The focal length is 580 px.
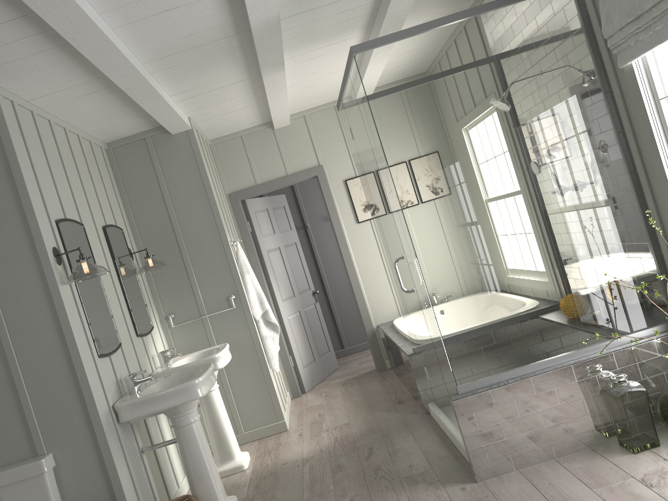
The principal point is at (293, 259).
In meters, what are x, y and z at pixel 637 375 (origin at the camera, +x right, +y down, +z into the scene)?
(1.77, 0.60, 2.97)

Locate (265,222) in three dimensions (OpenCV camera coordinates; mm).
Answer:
(-303, -392, 6148)

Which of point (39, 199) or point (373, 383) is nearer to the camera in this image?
point (39, 199)

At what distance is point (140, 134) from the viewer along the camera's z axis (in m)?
4.88

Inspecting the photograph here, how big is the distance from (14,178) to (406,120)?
2.13 metres

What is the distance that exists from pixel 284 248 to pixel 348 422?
2309mm

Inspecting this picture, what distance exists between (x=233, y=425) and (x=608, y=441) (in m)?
2.93

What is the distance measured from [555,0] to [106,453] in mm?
3383

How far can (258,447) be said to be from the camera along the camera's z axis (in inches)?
185

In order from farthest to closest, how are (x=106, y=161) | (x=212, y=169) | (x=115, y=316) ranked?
(x=212, y=169)
(x=106, y=161)
(x=115, y=316)

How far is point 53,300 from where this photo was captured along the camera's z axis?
313 centimetres

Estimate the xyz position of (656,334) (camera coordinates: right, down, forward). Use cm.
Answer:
(175, 36, 279)

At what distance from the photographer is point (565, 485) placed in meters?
2.72

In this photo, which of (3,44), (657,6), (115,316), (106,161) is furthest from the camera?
(106,161)

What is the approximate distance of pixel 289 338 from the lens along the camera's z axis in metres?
5.96

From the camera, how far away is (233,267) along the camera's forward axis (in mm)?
4891

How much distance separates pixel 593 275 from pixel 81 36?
2809mm

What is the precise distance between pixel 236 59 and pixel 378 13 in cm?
99

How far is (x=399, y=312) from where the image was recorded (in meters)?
5.90

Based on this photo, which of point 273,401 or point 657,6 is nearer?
point 657,6

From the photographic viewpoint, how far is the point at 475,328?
3.02 m

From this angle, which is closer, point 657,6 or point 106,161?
point 657,6

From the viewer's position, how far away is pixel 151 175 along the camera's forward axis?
490 cm
